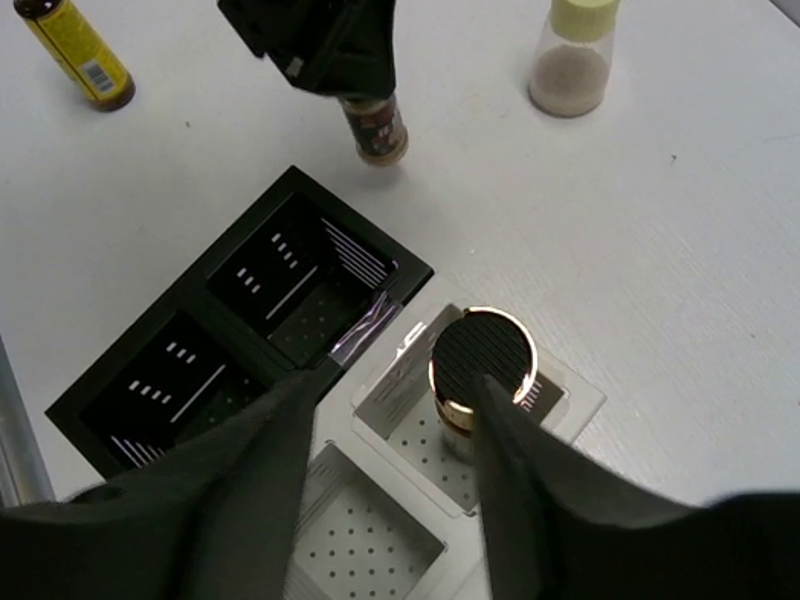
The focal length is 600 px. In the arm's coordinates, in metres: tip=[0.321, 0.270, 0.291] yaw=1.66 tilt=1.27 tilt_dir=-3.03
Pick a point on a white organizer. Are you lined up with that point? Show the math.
White organizer: pixel (388, 542)
Going straight down, the gripper lands at: (424, 470)
Offset right in the picture ≈ -0.028 m
Offset up in the picture ≈ -0.029 m
Picture right, in the arm's axes = (cos(yaw), sin(yaw)) = (cos(1.66), sin(1.66)) = (-0.089, 0.996)
Picture up, in the arm's axes = (-sin(yaw), cos(yaw)) = (-0.996, -0.089)
Move = offset right × picture right + offset up × picture up = -0.028 × (-0.089, 0.996) + (-0.029) × (-0.996, -0.089) = (0.031, -0.025) m
New position = tip + move = (0.321, 0.270) + (0.031, -0.025) = (0.352, 0.245) m
Distance to move = √(0.031² + (-0.025)²) = 0.040 m
Lined up (within 0.02 m)? 0.040 ≥ 0.02, so no
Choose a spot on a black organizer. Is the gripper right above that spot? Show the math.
Black organizer: pixel (283, 289)
Going straight down, the gripper lands at: (424, 470)
Offset right in the picture ≈ -0.099 m
Offset up in the picture ≈ 0.128 m
Picture right, in the arm's axes = (cos(yaw), sin(yaw)) = (cos(1.66), sin(1.66)) = (-0.089, 0.996)
Picture up, in the arm's axes = (-sin(yaw), cos(yaw)) = (-0.996, -0.089)
Move = offset right × picture right + offset up × picture up = -0.099 × (-0.089, 0.996) + 0.128 × (-0.996, -0.089) = (-0.119, -0.110) m
New position = tip + move = (0.321, 0.270) + (-0.119, -0.110) = (0.202, 0.160) m
Distance to move = √((-0.119)² + (-0.110)²) = 0.162 m
Lined up (within 0.02 m)? 0.162 ≥ 0.02, so no
